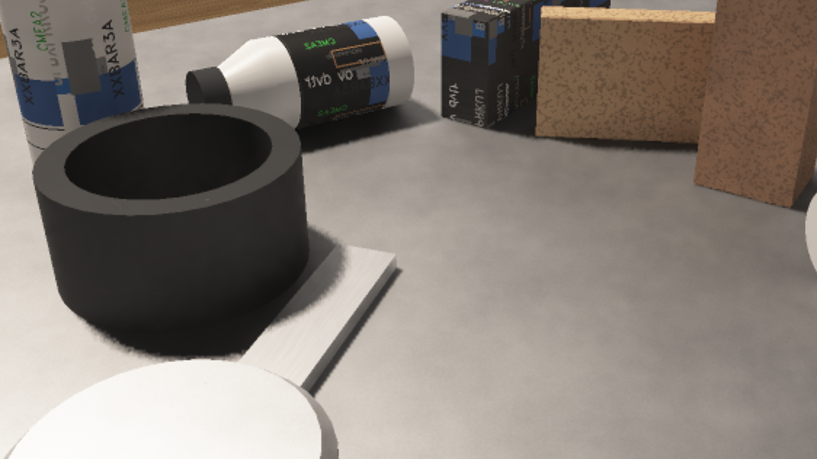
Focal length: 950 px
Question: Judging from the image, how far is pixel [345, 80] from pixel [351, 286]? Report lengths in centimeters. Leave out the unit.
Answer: 15.7

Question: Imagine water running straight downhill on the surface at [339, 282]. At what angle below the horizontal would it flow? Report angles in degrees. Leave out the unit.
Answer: 0

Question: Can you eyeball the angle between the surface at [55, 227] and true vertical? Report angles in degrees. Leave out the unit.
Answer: 1

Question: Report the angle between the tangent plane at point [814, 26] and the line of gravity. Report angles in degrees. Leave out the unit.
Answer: 0

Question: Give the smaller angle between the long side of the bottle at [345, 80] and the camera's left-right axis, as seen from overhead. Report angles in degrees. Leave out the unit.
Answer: 30

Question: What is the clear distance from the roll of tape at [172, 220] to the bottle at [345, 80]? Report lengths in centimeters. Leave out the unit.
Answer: 4.7

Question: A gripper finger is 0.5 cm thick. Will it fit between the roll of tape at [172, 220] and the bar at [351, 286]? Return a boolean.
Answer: true

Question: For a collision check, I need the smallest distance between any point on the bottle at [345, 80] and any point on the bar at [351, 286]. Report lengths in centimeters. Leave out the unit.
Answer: 11.1

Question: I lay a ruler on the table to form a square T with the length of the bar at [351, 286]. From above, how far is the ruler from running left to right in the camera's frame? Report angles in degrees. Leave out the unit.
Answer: 21

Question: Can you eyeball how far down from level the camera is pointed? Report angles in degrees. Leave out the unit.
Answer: 30

